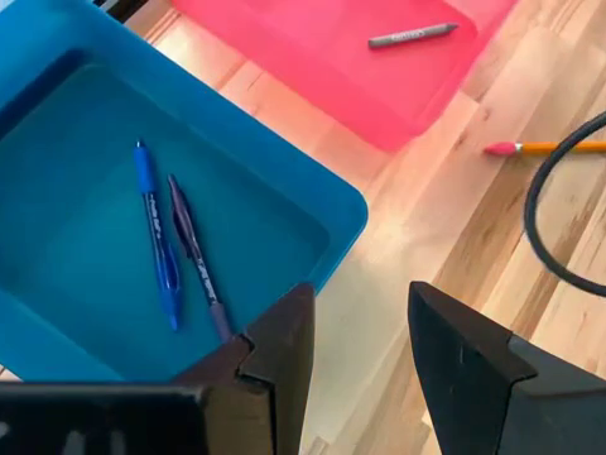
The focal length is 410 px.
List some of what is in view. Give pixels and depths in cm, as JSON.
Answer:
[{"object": "grey crayon", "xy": [412, 36], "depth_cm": 35.5}]

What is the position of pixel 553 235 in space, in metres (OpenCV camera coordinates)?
(0.209, 0.007, 0.325)

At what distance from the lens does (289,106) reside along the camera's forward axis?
0.336m

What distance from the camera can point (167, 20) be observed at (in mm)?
346

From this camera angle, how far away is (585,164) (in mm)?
345

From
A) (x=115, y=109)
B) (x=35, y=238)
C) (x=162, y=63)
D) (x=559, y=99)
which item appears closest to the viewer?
(x=162, y=63)

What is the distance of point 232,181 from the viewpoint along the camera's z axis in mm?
314

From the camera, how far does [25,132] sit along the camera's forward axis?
30.9cm

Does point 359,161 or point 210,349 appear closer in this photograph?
point 210,349

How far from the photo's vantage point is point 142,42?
26.4 cm

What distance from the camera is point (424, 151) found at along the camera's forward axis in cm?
33.5

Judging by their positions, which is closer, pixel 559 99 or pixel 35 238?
pixel 35 238

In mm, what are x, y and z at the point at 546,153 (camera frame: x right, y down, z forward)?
(213, -65, 342)

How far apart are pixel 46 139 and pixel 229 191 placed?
5.38 inches

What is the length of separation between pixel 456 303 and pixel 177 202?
0.811 ft

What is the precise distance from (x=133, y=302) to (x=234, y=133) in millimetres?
135

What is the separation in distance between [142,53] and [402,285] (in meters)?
0.241

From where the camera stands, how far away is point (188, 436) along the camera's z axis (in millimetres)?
37
